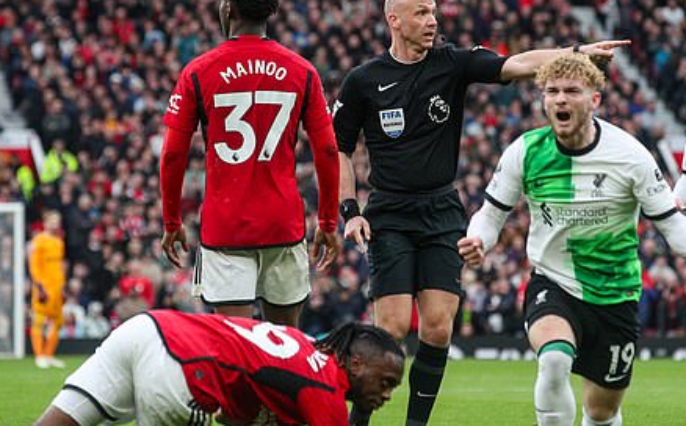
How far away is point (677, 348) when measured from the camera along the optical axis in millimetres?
51674

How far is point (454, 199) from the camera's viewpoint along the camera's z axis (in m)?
20.2

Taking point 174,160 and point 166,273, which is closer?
point 174,160

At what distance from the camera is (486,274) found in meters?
53.9

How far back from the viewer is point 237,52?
728 inches

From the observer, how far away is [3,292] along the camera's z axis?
51.3m

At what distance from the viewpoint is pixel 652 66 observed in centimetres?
6967

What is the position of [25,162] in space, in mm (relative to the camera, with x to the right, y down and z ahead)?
(-5503, -883, 58671)

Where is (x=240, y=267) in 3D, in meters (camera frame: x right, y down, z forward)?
(-0.57, 0.30, 18.78)

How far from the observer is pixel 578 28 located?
6905 cm

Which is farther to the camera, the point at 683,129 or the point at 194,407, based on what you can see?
the point at 683,129

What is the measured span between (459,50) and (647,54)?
5016cm

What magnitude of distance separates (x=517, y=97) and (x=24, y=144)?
10021 millimetres

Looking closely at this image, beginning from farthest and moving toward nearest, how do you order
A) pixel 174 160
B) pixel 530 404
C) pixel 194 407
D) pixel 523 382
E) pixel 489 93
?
pixel 489 93
pixel 523 382
pixel 530 404
pixel 174 160
pixel 194 407

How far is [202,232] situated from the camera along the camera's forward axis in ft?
62.3

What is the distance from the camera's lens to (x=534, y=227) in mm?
16732

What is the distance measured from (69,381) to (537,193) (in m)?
2.94

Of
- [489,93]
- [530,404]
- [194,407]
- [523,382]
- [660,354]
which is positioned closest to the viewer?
[194,407]

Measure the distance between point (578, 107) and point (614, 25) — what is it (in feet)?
183

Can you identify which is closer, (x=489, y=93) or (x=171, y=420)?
(x=171, y=420)

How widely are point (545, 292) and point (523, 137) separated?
93 cm

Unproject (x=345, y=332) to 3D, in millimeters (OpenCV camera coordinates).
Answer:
(10, 534, 15063)

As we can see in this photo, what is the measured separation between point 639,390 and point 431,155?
14819mm
